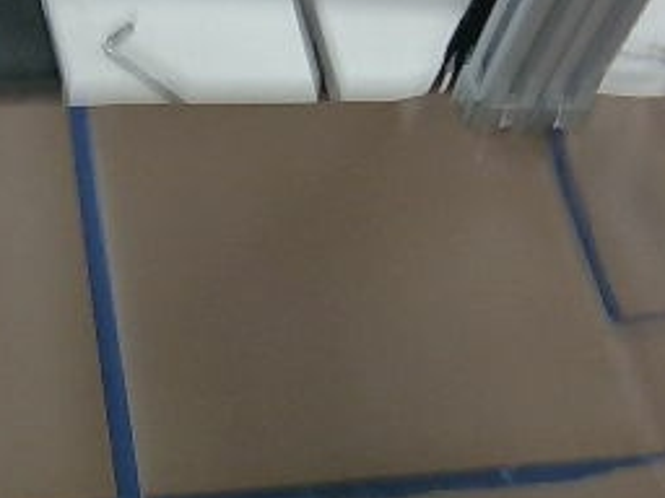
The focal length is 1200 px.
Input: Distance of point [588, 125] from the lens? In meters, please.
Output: 0.669 meters
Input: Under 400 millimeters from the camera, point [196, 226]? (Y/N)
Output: N
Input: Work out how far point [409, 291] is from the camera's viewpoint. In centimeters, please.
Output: 57.8 centimeters
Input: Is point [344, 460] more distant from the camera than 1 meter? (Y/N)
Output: N
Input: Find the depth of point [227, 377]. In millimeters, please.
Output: 529 millimeters
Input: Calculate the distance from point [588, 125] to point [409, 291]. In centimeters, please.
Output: 16.1 centimeters
